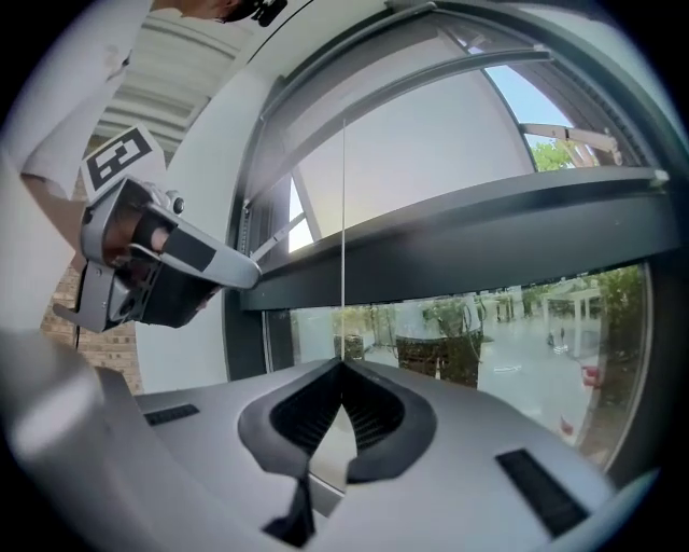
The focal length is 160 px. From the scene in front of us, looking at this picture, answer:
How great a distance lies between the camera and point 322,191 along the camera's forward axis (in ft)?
2.016

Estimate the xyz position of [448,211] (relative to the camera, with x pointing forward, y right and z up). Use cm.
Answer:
(12.9, 9.7, 6.1)

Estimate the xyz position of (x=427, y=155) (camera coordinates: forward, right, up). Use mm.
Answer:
(385, 253, 362)

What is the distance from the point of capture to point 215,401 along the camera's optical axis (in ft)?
0.149

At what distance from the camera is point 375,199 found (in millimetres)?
519

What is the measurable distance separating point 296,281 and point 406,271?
0.177 meters

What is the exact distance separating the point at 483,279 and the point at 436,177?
0.433 meters

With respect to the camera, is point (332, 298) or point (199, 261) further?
point (332, 298)

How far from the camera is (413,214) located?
0.494ft

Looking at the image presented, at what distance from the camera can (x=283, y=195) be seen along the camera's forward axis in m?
0.630

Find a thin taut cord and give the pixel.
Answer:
(342, 254)

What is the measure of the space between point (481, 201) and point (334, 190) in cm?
57.0

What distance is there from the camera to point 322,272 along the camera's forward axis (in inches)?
9.03

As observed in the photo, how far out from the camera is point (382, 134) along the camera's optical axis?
428 millimetres

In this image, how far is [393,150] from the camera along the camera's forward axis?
0.431 metres

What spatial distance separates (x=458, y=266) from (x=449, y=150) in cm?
46.2

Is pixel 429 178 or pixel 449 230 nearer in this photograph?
pixel 449 230

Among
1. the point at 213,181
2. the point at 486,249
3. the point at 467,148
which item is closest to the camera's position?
the point at 486,249
